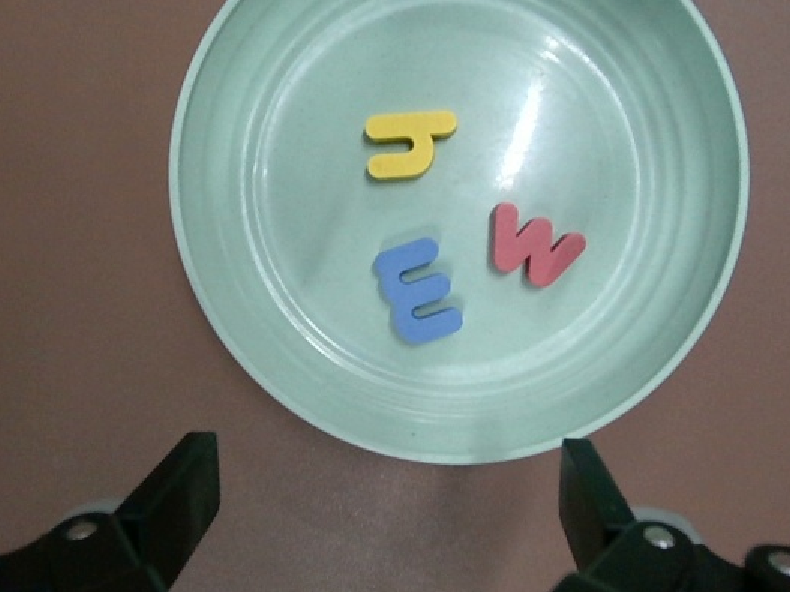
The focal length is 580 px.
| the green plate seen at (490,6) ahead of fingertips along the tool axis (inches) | 3 |
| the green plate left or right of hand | right |
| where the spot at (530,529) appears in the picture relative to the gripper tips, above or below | below |
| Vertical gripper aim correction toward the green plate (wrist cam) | up |
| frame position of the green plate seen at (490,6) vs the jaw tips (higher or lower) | higher |
